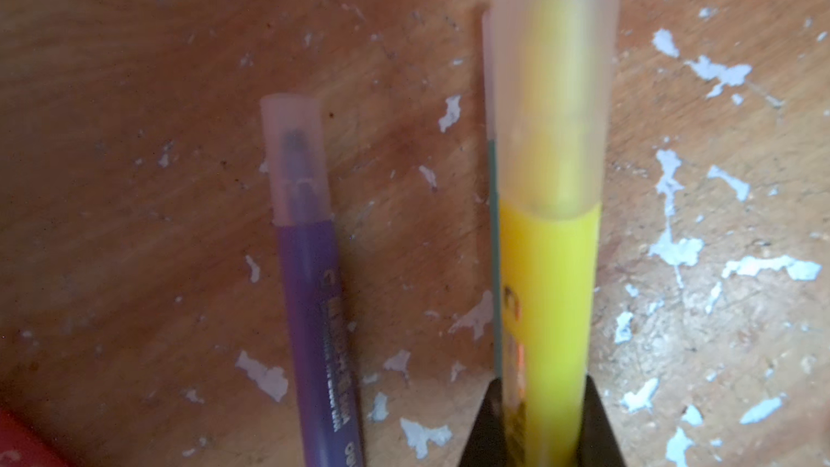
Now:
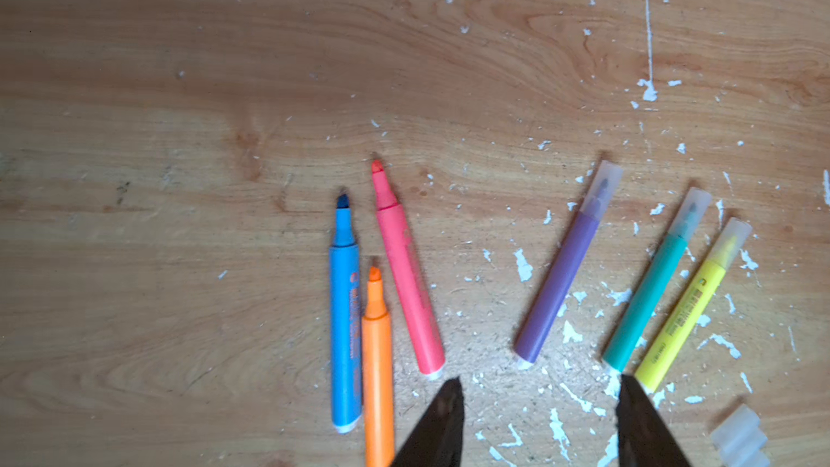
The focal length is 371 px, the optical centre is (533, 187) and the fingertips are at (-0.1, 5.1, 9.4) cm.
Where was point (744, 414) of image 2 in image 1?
out of view
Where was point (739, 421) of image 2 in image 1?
out of view
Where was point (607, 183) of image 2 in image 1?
[303, 137]
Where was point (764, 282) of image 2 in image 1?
[789, 89]
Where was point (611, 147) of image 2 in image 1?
[287, 68]
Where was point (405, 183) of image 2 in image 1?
[2, 369]
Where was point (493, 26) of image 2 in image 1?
out of view
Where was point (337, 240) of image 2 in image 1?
out of view
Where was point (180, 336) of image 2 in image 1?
out of view
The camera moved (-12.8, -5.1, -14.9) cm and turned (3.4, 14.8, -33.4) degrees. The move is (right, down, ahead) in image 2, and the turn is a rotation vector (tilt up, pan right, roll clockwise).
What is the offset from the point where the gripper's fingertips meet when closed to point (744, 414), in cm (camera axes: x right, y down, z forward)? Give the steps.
Match in image 1: out of view, so can't triangulate
Depth ≈ 27.9 cm
Right of the camera ≈ 15.9 cm
Down from the camera ≈ 16.1 cm
Offset = (right, down, depth) - fingertips = (15.9, 16.1, 27.9) - (-0.1, 5.1, 9.4) = (16.0, 11.0, 18.5) cm
Between the fingers? no
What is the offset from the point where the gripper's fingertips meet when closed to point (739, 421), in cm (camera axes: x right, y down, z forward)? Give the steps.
Match in image 1: out of view, so can't triangulate
Depth ≈ 27.7 cm
Right of the camera ≈ 15.4 cm
Down from the camera ≈ 16.4 cm
Offset = (right, down, depth) - fingertips = (15.4, 16.4, 27.7) - (-0.1, 5.1, 9.4) = (15.5, 11.3, 18.3) cm
Between the fingers? no
